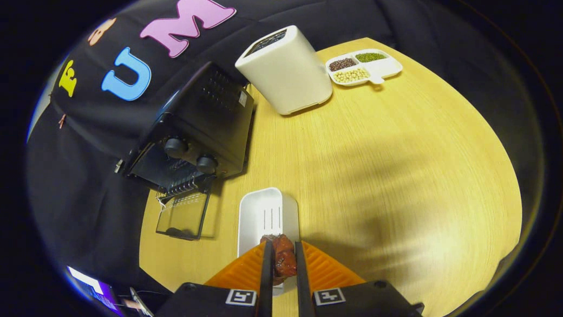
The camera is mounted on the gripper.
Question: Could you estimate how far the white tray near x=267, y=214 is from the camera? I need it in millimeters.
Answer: 234 millimeters

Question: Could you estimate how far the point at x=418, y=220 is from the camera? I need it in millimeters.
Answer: 139 millimeters

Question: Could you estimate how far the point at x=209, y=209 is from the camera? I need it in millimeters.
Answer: 336 millimeters

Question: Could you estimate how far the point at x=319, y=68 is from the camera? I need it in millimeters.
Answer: 273 millimeters

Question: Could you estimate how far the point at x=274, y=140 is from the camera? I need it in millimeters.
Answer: 331 millimeters

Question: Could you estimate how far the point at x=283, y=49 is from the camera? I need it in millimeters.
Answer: 216 millimeters

